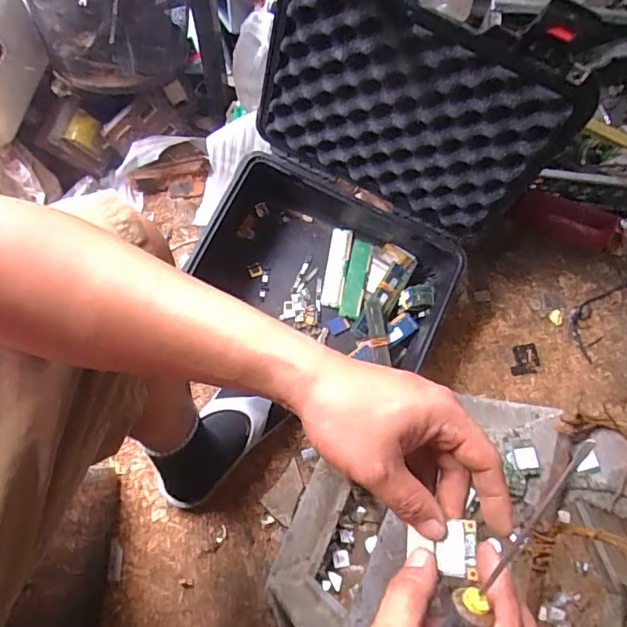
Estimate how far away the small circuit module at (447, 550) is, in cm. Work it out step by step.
Edges: (406, 550), (476, 550)
Real size ≈ 3.9 cm
Size in the image = 476 - 406 = 70 px
Focal length ≈ 500 px
Distance = focal length * real size / size in the image = 500 * 3.9 / 70 = 27.9 cm
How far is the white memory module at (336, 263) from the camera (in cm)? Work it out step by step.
Edges: (343, 229), (329, 307)
Real size ≈ 12.8 cm
Size in the image = sqrt((343 - 329)^2 + (307 - 229)^2) = 79 px
Distance = focal length * real size / size in the image = 500 * 12.8 / 79 = 81.0 cm
